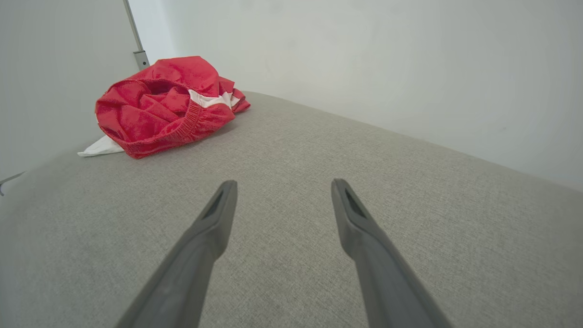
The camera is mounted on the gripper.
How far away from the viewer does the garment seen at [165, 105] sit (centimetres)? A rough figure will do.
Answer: 33 cm
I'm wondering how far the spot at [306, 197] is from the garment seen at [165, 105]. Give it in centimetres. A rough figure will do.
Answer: 24 cm
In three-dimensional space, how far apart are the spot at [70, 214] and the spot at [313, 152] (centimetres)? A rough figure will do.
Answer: 29 cm
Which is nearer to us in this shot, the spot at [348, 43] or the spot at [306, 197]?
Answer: the spot at [306, 197]
